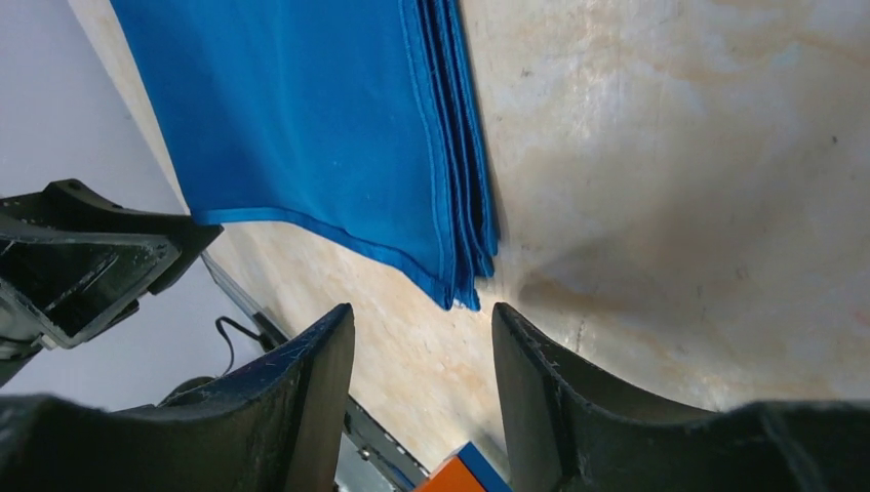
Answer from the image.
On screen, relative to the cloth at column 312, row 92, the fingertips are lower.
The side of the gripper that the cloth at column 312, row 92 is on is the left.
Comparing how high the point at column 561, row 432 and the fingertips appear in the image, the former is lower.
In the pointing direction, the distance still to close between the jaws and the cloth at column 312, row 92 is 0.077 metres.
